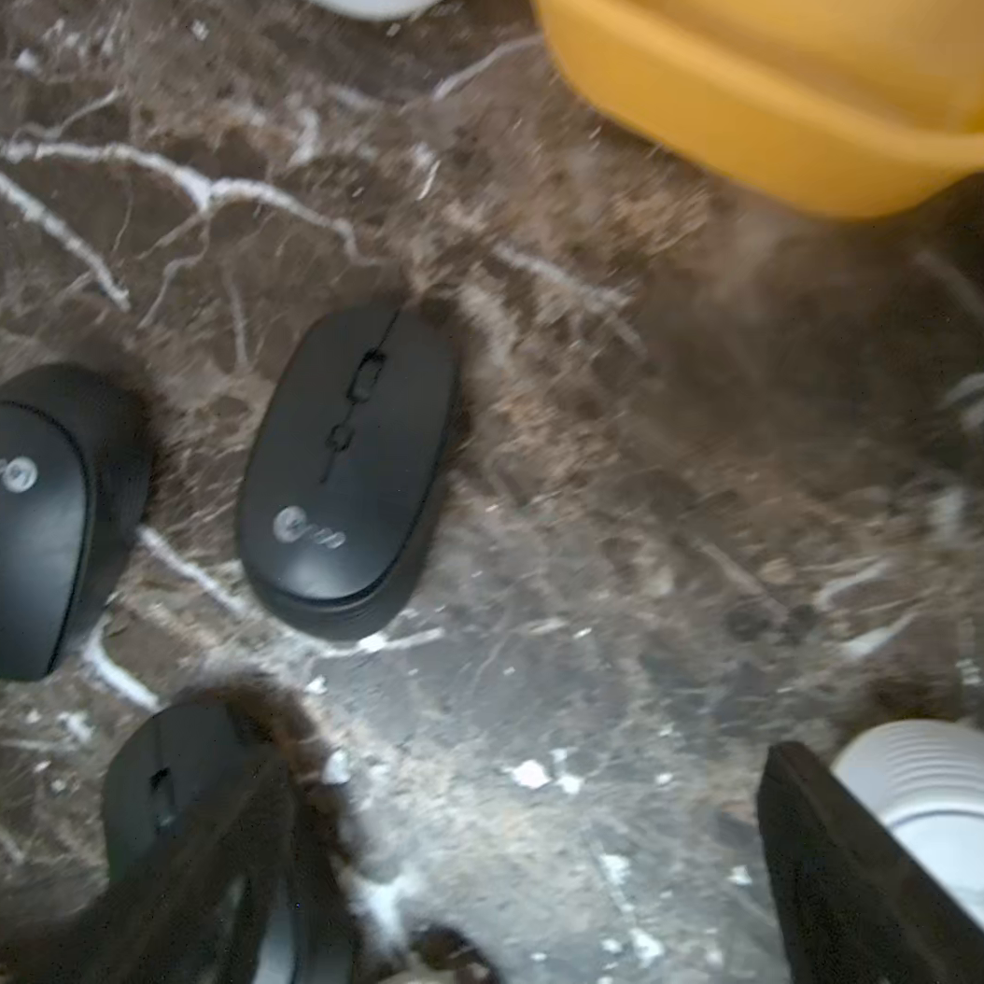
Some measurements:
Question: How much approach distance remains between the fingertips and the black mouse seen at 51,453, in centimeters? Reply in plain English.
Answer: The black mouse seen at 51,453 lies ahead of the gripper tips, along the gripper axis, by 10.4 cm.

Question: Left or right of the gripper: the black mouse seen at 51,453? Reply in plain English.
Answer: Horizontally, the black mouse seen at 51,453 is offset from the gripper to the left.

